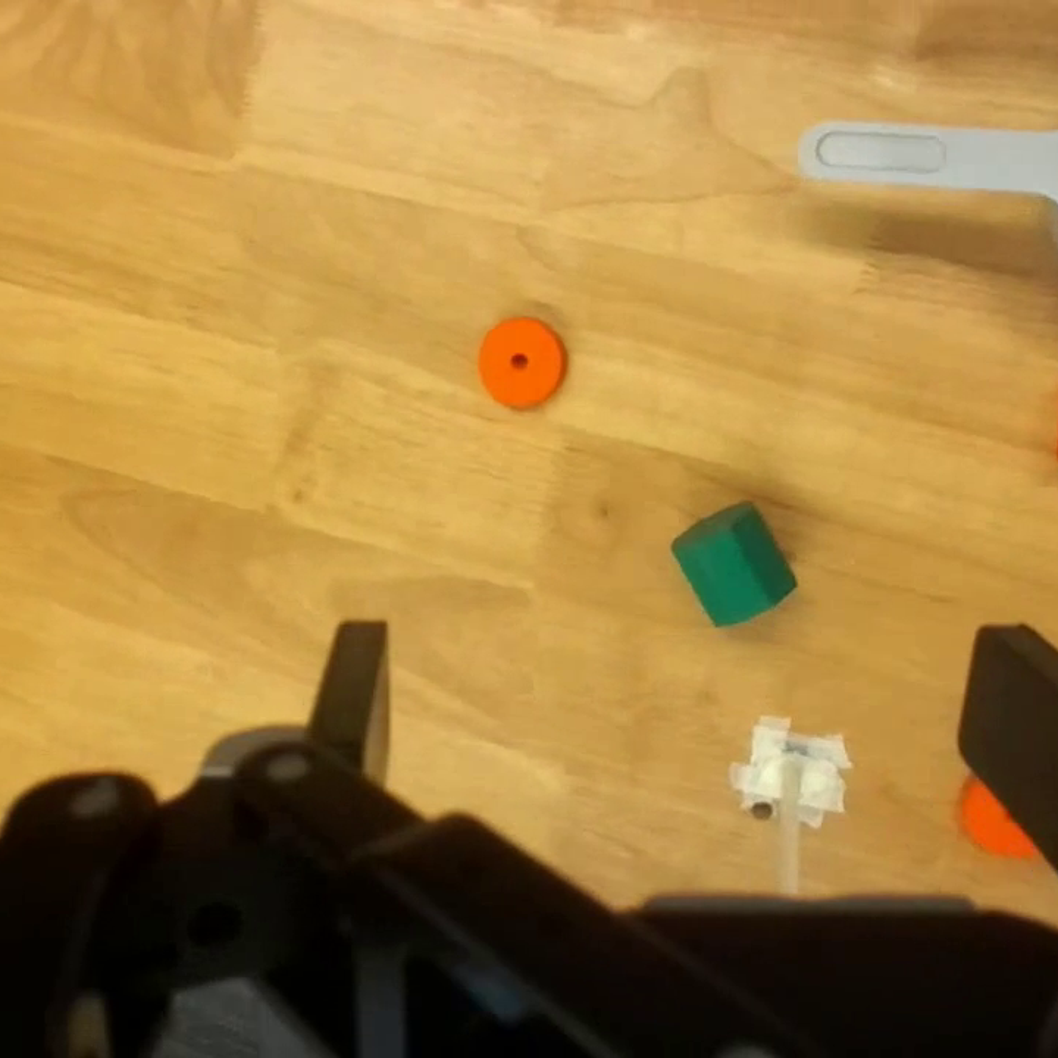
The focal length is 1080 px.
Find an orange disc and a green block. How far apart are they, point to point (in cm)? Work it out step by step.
Orange disc: at (523, 357), depth ≈ 45.5 cm
Green block: at (733, 563), depth ≈ 41.9 cm
Difference across the image ≈ 11.7 cm
Depth difference = 45.5 − 41.9 = 3.6 cm
Distance = √(difference across the image² + depth difference²) = √(11.7² + 3.6²) = 12.2 cm
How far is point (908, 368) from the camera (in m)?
0.425
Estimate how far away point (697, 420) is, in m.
0.449
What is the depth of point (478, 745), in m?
0.504
